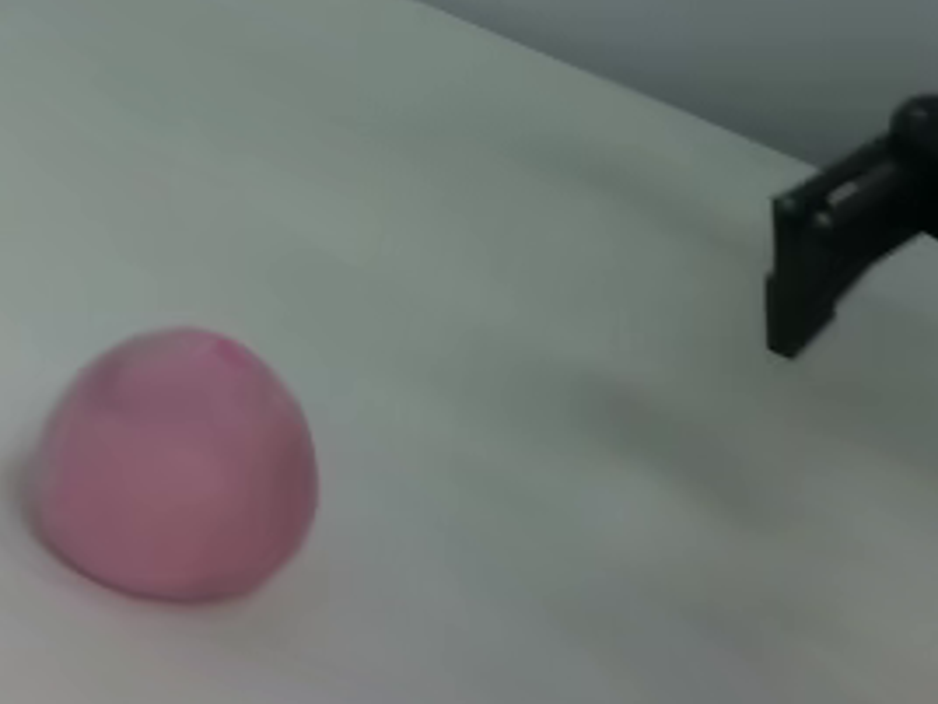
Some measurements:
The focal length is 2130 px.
the peach - width - 6cm
the peach observed depth - 45cm
